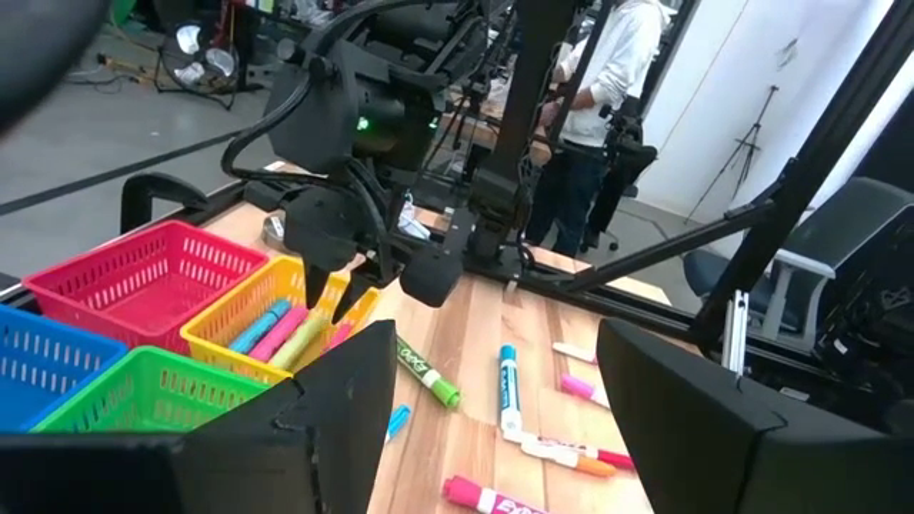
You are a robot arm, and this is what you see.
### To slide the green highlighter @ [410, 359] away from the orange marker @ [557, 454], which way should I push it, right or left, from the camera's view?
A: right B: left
B: left

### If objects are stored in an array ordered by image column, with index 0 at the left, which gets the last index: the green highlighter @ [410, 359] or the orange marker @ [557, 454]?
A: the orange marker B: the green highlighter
A: the orange marker

